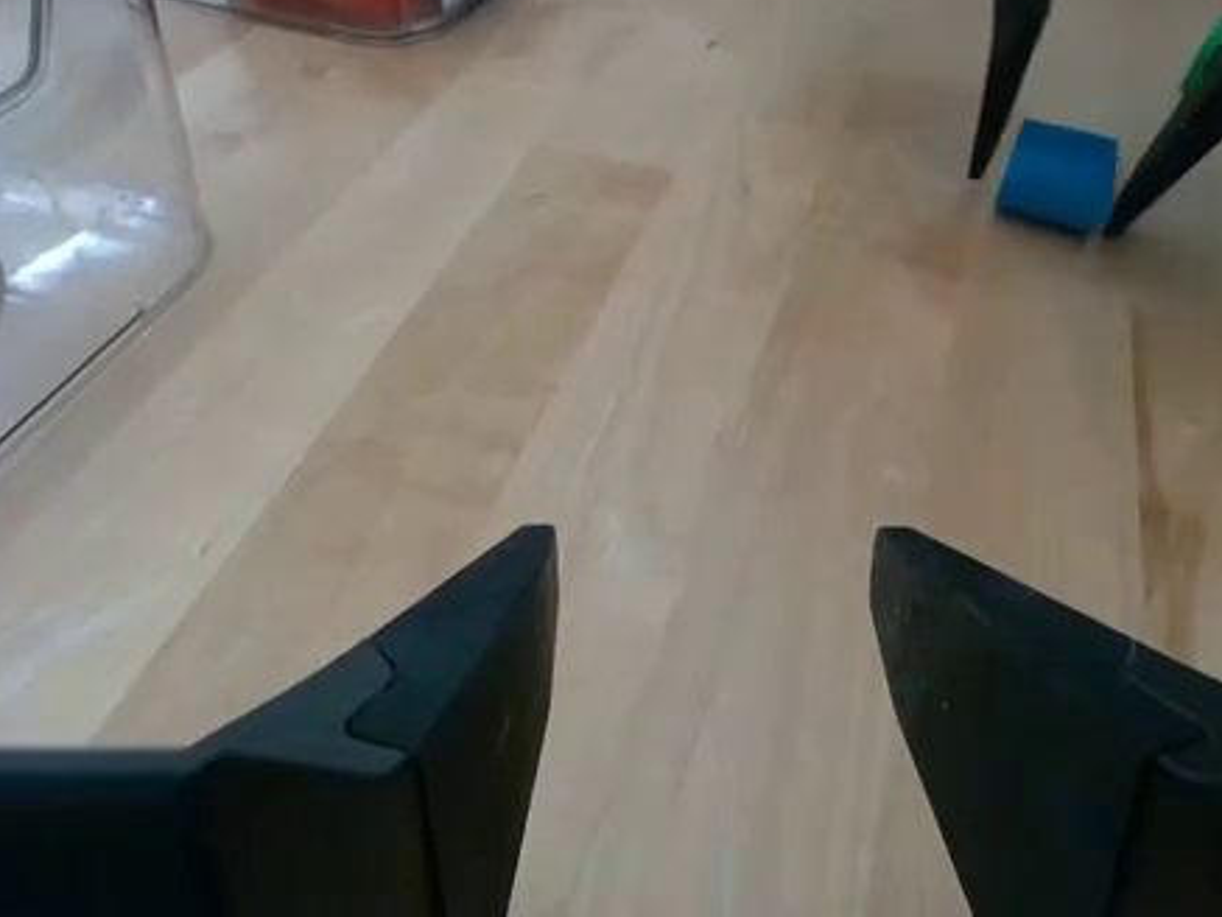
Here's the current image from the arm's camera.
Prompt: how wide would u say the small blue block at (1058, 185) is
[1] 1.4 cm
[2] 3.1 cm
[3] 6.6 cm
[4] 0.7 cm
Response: 2

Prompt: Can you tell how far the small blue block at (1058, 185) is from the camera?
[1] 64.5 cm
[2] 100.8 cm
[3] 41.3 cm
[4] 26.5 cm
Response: 4

